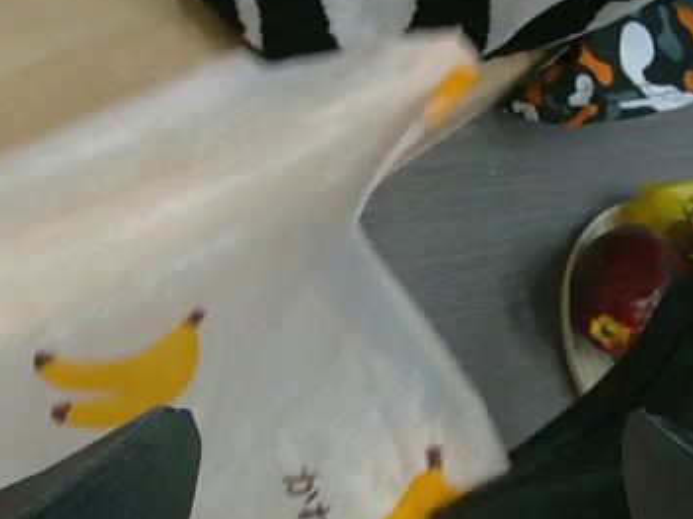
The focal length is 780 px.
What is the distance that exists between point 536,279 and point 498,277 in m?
0.029

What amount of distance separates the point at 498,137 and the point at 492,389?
17.5 cm

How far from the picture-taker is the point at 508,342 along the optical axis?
18.11 inches

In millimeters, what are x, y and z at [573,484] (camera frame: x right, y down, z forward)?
(70, 70, 230)

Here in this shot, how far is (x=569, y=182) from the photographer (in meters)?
0.533

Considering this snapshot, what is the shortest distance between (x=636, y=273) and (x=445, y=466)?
0.204 metres

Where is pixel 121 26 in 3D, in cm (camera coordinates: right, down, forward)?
(-11.4, -11.9, 42.5)

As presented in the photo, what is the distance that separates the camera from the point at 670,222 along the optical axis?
48.1cm

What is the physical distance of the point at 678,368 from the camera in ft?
0.658

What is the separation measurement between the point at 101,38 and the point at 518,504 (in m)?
0.314

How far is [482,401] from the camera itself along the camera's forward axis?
437mm

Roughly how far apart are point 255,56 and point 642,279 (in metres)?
0.247

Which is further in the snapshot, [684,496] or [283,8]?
[283,8]

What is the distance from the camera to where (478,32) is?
0.396m

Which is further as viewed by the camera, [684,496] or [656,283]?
[656,283]

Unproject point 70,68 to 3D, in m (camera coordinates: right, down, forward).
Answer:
(-0.134, -0.093, 0.405)

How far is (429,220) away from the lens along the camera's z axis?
0.470 meters

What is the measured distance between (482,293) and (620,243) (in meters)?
0.086

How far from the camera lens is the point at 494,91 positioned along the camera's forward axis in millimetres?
480

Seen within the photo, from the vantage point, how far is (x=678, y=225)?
474 mm
